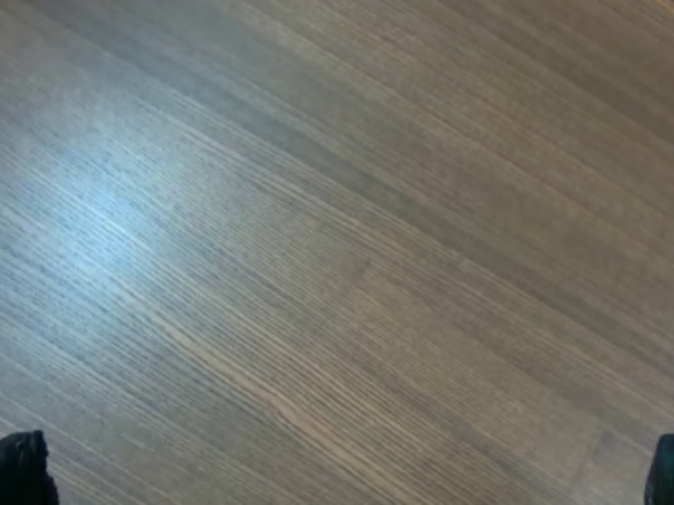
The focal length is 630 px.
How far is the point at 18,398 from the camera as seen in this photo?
0.32 metres

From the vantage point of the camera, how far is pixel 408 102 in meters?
0.39

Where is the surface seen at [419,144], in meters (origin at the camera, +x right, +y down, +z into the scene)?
(0.051, -0.066, 0.380)

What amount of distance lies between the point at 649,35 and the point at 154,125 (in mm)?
335

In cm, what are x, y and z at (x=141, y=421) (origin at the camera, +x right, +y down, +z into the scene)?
(-10.1, 8.7, 32.4)

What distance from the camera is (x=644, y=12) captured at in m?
0.42

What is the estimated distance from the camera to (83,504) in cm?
31.2

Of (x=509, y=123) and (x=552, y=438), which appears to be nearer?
(x=552, y=438)

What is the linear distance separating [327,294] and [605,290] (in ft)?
0.55

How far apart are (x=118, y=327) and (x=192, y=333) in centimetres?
3.9

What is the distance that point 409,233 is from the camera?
366 millimetres

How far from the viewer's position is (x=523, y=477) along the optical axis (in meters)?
0.34

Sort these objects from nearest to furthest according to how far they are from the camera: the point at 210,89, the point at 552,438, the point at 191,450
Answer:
the point at 191,450, the point at 552,438, the point at 210,89

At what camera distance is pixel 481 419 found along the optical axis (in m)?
0.34

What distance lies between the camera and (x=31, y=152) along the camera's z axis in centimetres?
35.1

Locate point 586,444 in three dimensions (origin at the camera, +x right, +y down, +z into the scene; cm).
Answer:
(14.1, 10.8, 34.8)

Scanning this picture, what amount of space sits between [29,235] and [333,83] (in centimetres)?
19.4

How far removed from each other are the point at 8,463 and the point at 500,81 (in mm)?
373

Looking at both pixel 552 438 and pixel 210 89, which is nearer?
pixel 552 438

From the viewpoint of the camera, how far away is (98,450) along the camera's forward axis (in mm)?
319

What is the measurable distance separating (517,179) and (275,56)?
0.549 feet

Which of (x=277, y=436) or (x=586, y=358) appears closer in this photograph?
(x=277, y=436)

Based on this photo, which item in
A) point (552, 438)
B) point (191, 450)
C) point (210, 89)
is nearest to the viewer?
point (191, 450)
